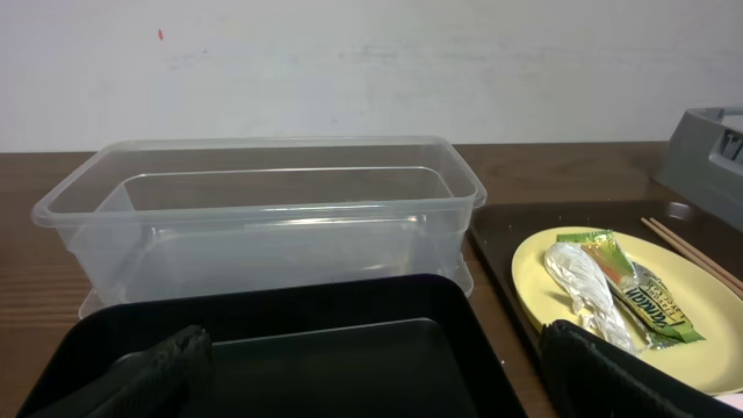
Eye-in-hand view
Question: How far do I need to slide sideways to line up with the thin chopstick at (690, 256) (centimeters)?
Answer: 32.1 cm to the right, roughly.

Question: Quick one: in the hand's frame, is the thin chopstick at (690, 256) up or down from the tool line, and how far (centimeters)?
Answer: Move the gripper 13.7 cm down.

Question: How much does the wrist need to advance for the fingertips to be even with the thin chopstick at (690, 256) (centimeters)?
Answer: The thin chopstick at (690, 256): 25.0 cm.

